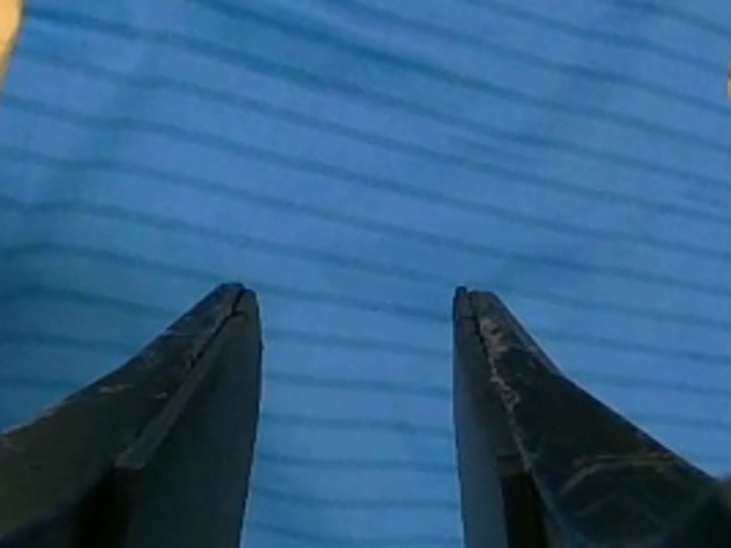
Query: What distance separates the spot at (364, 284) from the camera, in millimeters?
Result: 303 millimeters
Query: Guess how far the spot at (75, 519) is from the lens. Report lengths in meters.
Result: 0.075 meters
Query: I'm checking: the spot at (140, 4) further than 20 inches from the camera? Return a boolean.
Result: false
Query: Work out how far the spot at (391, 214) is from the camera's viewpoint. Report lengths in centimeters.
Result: 30.1 centimeters
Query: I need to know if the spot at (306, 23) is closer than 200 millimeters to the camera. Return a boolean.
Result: false
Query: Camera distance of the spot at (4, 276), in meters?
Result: 0.264 meters
